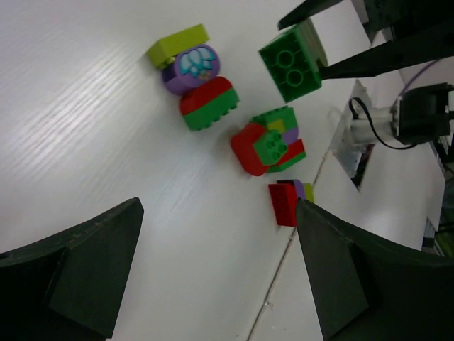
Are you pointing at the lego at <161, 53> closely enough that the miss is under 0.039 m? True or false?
False.
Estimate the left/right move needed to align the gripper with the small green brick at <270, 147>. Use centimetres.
right: 5.5
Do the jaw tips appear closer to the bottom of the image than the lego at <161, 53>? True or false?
True.
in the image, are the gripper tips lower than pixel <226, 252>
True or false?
False.
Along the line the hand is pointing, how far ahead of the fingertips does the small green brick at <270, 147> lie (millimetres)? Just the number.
145
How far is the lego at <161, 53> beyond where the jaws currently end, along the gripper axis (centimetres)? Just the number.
18.9
